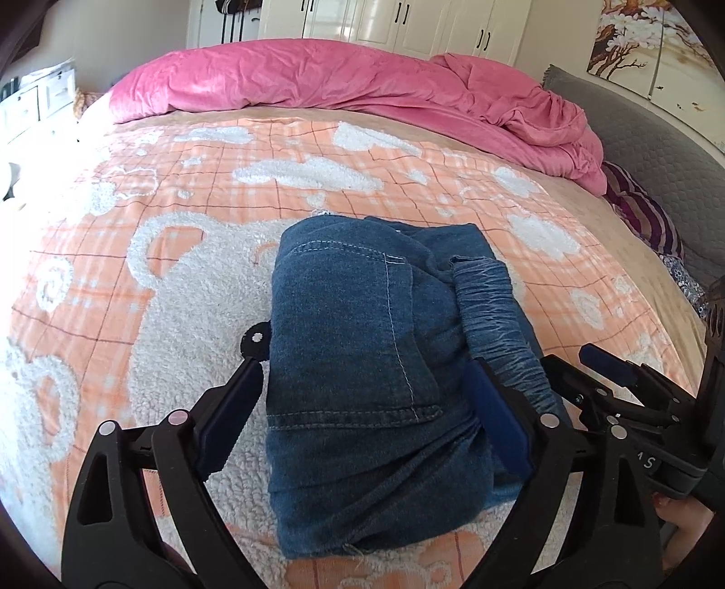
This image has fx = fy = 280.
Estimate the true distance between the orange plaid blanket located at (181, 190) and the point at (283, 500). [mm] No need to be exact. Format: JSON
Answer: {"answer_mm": 313}
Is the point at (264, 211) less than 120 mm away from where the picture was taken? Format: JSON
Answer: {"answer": false}
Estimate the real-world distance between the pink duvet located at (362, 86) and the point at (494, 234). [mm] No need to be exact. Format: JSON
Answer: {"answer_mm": 539}
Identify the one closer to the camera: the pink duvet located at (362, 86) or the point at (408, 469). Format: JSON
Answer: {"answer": "point at (408, 469)"}
